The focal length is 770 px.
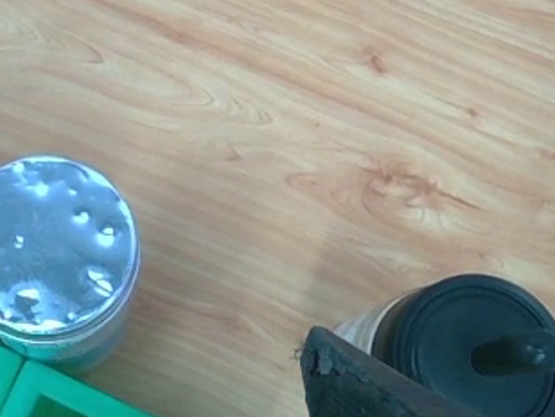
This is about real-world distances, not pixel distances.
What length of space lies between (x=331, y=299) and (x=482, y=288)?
113 mm

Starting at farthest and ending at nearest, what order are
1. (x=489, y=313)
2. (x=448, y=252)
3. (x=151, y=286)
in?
(x=448, y=252)
(x=151, y=286)
(x=489, y=313)

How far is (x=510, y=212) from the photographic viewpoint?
42.6 centimetres

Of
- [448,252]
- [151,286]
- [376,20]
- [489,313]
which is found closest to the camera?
[489,313]

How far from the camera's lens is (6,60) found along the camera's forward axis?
15.54 inches

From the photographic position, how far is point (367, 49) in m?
0.437

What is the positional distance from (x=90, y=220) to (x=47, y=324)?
0.034m

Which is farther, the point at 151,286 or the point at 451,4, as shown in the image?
the point at 451,4

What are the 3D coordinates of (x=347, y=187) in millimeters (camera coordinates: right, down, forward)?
(33, -10, 413)

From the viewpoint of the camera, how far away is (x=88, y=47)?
406 millimetres

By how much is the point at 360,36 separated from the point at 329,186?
0.286 feet

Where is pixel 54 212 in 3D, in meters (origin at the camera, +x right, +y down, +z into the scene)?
(-0.068, 0.001, 0.228)

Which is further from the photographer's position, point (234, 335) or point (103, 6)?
point (103, 6)

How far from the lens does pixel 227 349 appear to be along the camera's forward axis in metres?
0.376

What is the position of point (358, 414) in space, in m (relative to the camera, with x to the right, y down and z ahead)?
(0.011, 0.030, 0.117)

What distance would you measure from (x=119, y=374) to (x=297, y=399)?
3.38 inches

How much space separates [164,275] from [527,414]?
0.569 feet

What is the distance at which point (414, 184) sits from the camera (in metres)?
0.420

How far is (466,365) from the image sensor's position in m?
0.282

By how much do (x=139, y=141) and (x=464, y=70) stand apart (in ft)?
0.583

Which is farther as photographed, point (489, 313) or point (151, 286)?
point (151, 286)

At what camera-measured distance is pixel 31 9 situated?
1.331 ft

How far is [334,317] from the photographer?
1.287 feet
